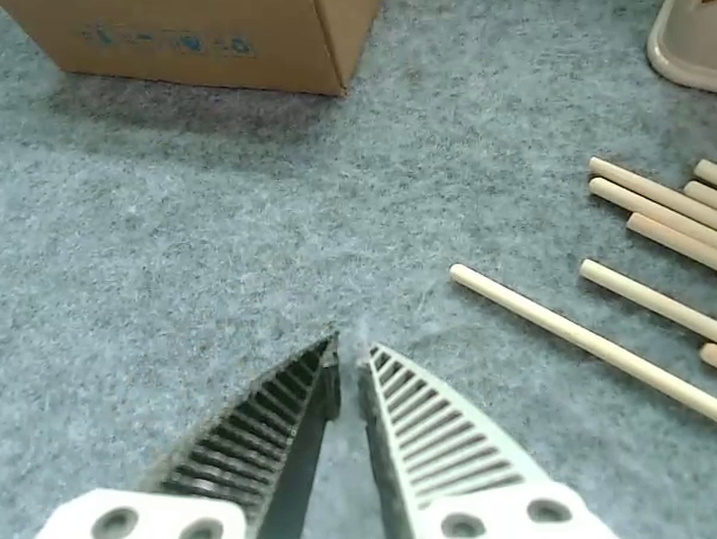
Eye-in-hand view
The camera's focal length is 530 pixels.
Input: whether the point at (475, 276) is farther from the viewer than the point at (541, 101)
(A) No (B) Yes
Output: (A) No
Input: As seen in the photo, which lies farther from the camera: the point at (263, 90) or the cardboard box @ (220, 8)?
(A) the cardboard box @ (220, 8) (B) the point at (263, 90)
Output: (B) the point at (263, 90)
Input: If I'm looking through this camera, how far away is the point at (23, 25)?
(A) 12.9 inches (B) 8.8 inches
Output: (B) 8.8 inches
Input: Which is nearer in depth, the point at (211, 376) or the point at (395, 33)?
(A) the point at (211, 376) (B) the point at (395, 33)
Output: (A) the point at (211, 376)
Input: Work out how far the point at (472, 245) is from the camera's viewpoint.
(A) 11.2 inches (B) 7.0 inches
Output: (B) 7.0 inches
